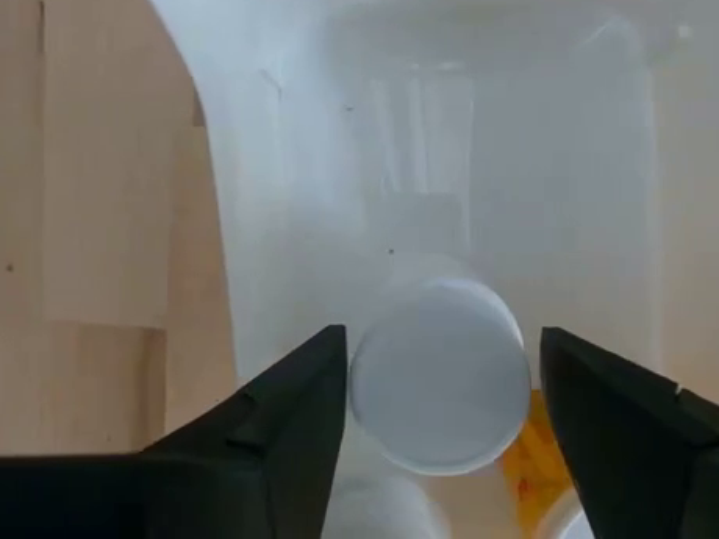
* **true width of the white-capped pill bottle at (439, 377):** 3 cm
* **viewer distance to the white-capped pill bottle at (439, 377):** 9 cm
